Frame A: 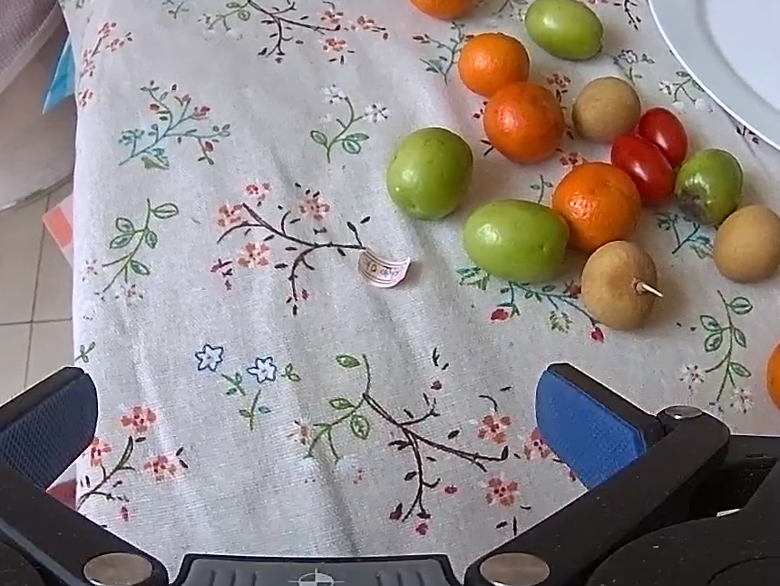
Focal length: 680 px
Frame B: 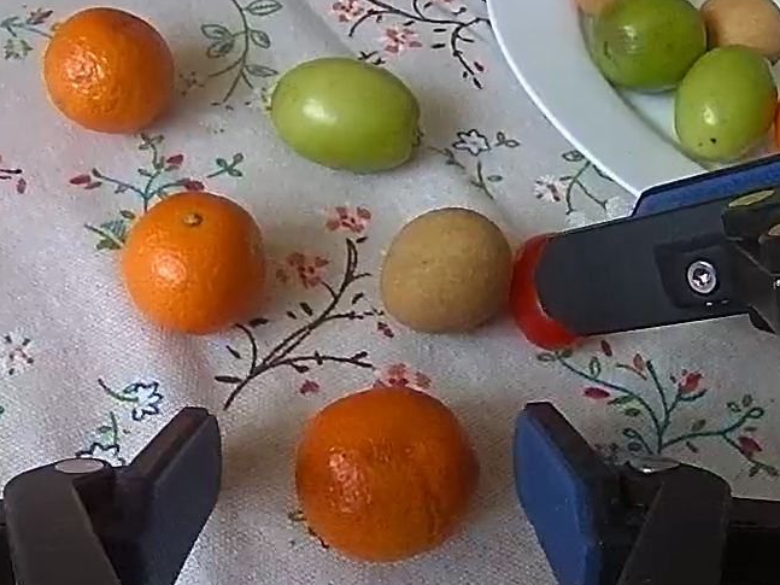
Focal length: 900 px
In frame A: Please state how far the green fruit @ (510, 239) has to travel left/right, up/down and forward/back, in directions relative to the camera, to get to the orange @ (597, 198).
1.3 in to the right, 0.5 in up, 0.1 in forward.

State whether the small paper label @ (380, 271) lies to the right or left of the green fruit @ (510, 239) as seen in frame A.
Left.

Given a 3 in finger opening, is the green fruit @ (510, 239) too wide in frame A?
No.

